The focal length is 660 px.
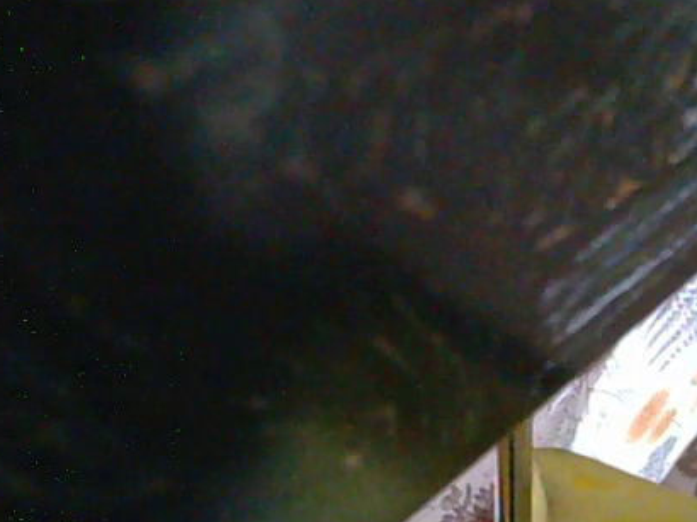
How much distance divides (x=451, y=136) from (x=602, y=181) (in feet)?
0.04

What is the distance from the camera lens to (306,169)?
0.04 meters

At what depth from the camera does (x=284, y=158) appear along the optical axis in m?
0.04

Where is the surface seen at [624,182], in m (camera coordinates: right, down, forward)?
(0.021, -0.006, 0.048)

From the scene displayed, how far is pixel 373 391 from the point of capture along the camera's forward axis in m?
0.05

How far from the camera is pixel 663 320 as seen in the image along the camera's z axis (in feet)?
0.98

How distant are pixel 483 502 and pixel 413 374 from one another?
246mm

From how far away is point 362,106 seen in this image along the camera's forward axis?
0.04 m

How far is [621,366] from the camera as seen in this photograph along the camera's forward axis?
29.4 cm

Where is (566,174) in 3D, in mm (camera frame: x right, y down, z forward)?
(16, -6, 46)

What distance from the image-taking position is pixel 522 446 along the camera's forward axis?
0.07 metres

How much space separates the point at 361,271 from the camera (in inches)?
1.72

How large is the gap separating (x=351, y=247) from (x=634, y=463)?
1.343 feet

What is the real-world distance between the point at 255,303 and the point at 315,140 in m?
0.01

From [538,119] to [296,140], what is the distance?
0.054ft

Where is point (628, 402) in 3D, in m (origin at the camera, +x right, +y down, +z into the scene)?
(0.141, 0.072, 0.324)

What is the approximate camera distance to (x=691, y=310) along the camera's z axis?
31.5 centimetres
